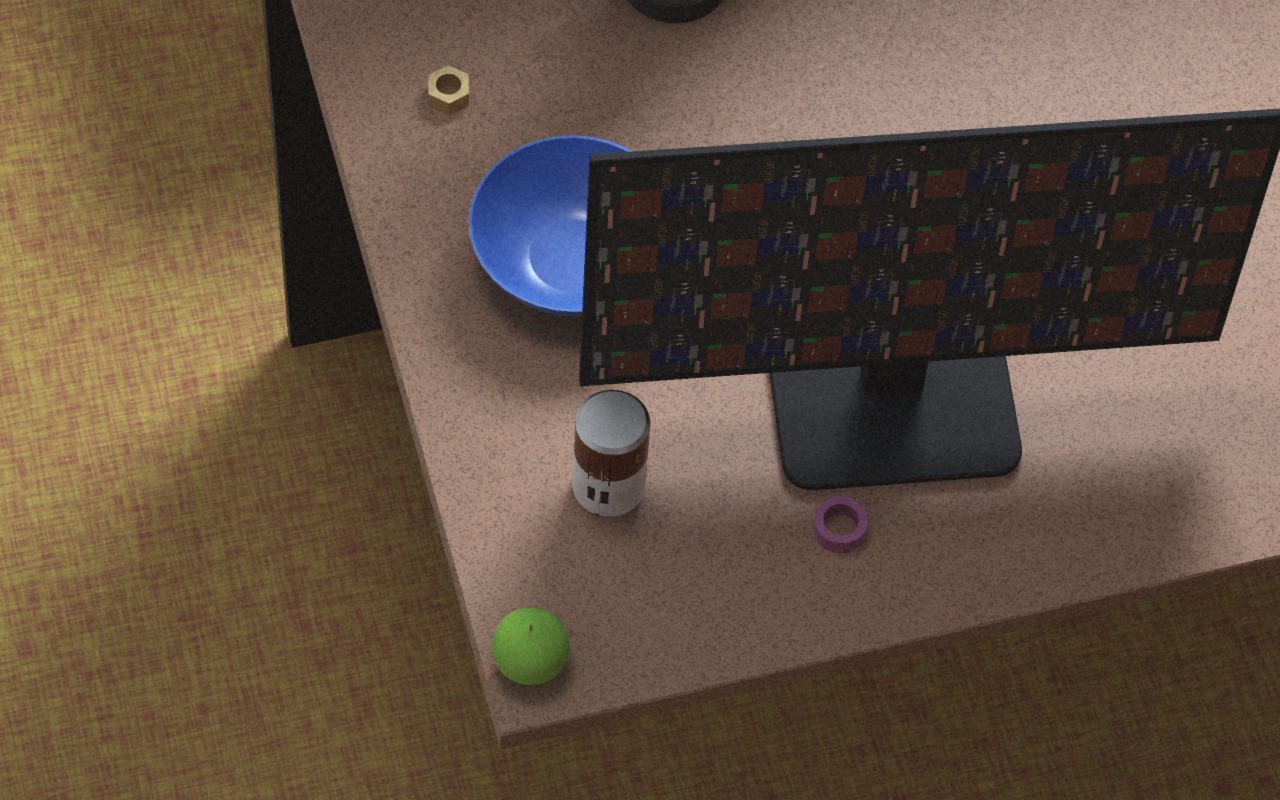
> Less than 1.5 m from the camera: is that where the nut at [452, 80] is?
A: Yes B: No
B: No
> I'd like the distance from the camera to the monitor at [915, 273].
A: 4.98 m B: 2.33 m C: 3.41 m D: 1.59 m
C: 3.41 m
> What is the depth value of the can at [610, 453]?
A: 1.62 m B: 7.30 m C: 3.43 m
C: 3.43 m
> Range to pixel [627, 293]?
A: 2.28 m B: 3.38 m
B: 3.38 m
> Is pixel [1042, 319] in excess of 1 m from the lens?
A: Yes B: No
A: Yes
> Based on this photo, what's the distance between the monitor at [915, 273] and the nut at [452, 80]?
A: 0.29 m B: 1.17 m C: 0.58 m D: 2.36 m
C: 0.58 m
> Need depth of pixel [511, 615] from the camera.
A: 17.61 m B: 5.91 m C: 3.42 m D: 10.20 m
C: 3.42 m
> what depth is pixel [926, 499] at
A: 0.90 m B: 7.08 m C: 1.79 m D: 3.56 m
D: 3.56 m
